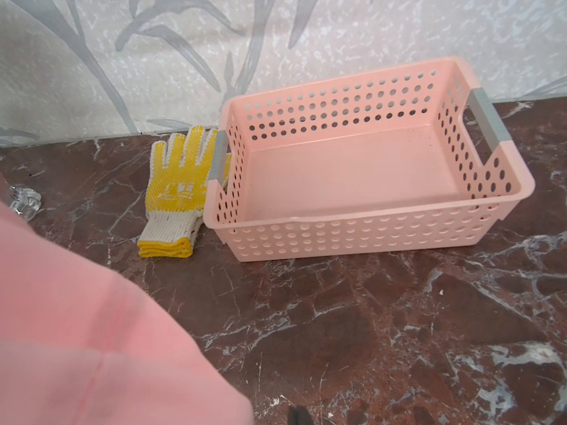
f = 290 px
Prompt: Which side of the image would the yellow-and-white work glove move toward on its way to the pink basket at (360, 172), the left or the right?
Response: right

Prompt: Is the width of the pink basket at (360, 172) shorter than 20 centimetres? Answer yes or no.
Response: no

